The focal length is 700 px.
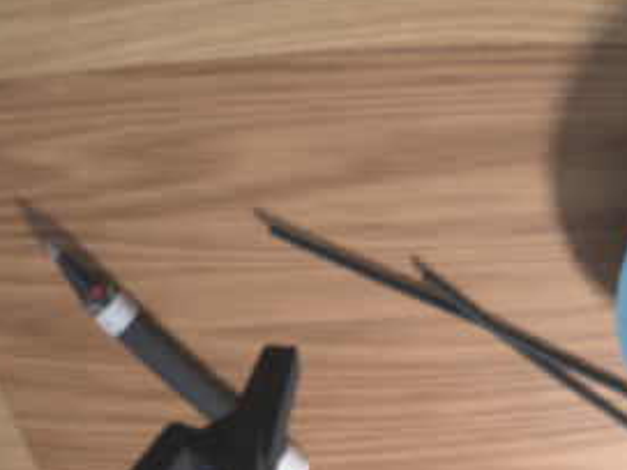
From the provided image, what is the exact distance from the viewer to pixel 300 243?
0.820 ft

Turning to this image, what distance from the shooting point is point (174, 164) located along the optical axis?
0.808ft

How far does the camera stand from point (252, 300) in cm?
26.9

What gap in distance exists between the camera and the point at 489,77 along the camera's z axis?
21.5 centimetres

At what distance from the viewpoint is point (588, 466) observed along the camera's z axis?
292mm

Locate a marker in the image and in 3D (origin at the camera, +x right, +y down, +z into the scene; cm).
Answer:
(160, 351), at (-6.1, 4.6, 27.2)
